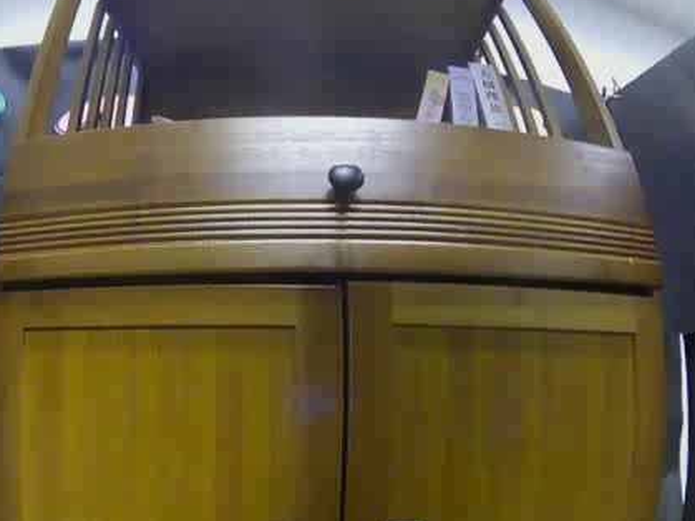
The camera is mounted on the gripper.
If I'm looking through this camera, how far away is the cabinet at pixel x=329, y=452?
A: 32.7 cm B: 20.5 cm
A

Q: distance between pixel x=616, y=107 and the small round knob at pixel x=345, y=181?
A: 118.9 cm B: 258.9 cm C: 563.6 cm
A

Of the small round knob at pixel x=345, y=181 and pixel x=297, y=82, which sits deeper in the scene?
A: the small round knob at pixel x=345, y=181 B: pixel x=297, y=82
B

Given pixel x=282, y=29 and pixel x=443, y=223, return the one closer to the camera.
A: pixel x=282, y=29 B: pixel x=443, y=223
B

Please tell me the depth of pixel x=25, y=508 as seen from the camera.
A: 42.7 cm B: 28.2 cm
B

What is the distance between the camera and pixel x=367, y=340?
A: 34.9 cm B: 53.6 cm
A

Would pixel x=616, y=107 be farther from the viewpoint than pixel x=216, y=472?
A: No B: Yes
B

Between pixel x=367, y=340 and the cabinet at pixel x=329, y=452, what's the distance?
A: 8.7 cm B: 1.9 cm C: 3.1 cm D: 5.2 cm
A

